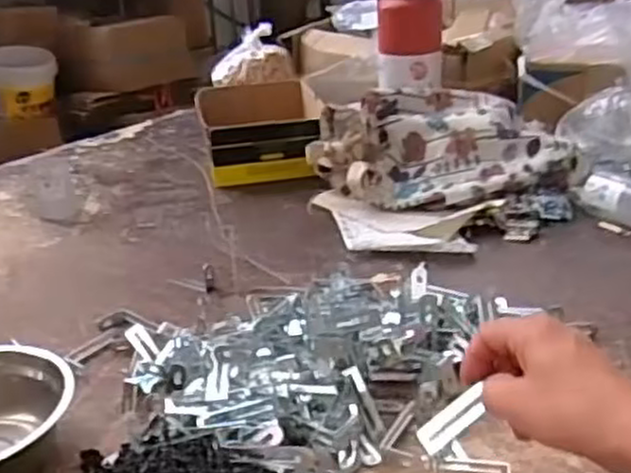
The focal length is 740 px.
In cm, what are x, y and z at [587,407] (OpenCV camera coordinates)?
(13.6, 8.6, 37.2)

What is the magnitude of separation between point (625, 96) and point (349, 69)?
432mm

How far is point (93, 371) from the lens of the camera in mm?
657

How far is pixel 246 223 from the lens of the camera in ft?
3.108

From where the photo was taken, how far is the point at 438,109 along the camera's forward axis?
993mm

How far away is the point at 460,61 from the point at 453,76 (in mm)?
26

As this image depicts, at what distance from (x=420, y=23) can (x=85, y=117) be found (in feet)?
5.233

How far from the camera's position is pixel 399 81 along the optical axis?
1119 millimetres

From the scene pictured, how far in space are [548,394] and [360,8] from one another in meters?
1.058

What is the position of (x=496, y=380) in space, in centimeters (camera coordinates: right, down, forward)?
(10.3, 8.2, 42.2)

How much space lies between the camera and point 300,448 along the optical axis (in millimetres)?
521

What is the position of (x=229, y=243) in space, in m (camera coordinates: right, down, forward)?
(-0.105, 0.009, 0.894)

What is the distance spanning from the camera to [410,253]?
2.694 feet

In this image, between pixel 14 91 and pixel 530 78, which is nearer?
pixel 530 78

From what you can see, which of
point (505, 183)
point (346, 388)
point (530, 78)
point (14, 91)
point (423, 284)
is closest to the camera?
point (346, 388)

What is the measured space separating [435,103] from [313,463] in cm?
60.2

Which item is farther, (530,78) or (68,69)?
(68,69)

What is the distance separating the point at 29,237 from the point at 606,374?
751 mm

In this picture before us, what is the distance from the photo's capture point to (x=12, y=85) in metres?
2.320

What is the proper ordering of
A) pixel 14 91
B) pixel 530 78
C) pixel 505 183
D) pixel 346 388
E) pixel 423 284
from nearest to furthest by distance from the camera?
pixel 346 388 → pixel 423 284 → pixel 505 183 → pixel 530 78 → pixel 14 91

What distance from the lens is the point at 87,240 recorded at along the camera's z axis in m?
0.910

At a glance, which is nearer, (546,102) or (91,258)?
(91,258)

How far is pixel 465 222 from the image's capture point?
874 millimetres
